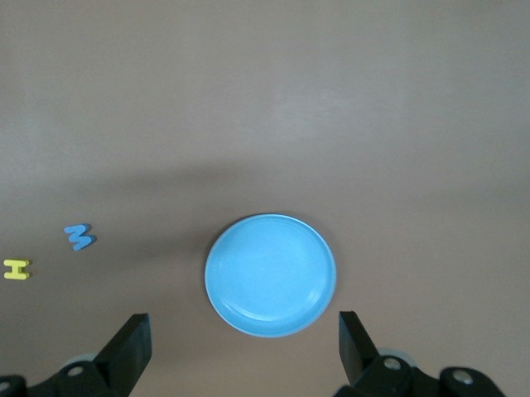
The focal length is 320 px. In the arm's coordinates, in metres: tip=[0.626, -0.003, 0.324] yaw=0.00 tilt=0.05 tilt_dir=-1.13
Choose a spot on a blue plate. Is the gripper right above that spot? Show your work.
Blue plate: at (271, 275)
Where the gripper would land: (252, 204)
Gap right in the picture ≈ 0.026 m
Gap up in the picture ≈ -0.113 m
Picture right, in the arm's axes = (cos(yaw), sin(yaw)) = (cos(0.00), sin(0.00)) = (1.000, 0.000)
Picture up, in the arm's axes = (-sin(yaw), cos(yaw)) = (0.000, 1.000)
Move = gap right × picture right + gap up × picture up = 0.026 × (1.000, 0.000) + (-0.113) × (0.000, 1.000) = (0.026, -0.113) m
Target = tip + move = (0.626, -0.003) + (0.026, -0.113) = (0.652, -0.116) m
Distance to move = √(0.026² + (-0.113)²) = 0.116 m
Lined up (within 0.02 m)? 0.116 ≥ 0.02, so no
